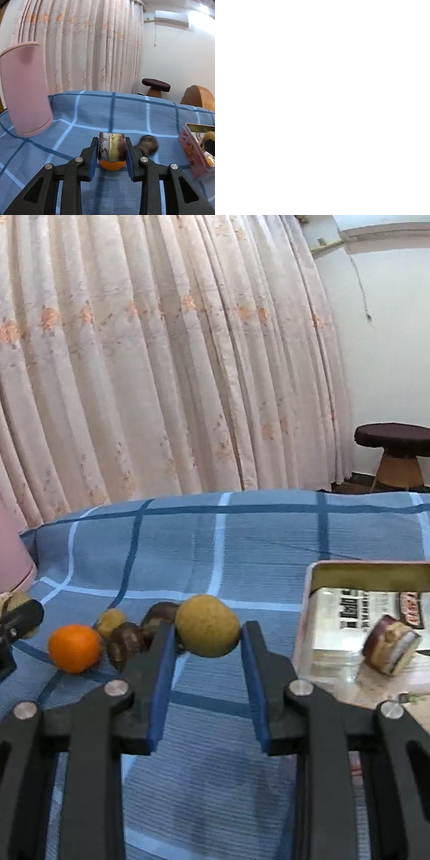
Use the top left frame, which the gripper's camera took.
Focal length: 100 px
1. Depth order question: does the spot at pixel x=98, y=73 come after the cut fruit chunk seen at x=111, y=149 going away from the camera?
Yes
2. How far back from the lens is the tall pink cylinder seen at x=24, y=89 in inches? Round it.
The tall pink cylinder seen at x=24, y=89 appears at a camera distance of 7 inches.
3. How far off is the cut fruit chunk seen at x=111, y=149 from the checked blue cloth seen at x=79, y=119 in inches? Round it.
Going straight from the checked blue cloth seen at x=79, y=119 to the cut fruit chunk seen at x=111, y=149 covers 8 inches.
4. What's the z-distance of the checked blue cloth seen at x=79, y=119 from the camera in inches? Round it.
Relative to the camera, the checked blue cloth seen at x=79, y=119 sits at a depth of 11 inches.
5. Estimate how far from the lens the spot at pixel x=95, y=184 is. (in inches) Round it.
The camera is separated from the spot at pixel x=95, y=184 by 5 inches.
